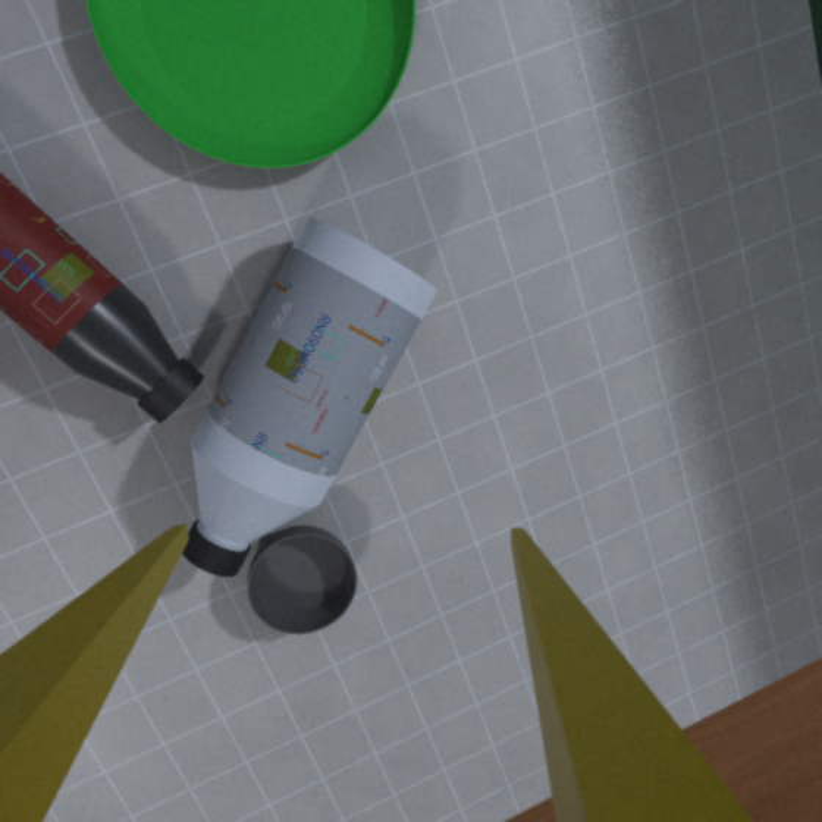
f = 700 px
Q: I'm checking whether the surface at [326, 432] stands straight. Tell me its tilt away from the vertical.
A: 66 degrees
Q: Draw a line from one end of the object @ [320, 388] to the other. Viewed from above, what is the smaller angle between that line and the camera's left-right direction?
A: 60 degrees
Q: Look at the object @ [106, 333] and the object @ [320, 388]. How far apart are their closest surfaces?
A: 0.008 m
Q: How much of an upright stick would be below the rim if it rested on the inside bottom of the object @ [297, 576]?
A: 0.018 m
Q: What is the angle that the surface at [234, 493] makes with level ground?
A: 36 degrees
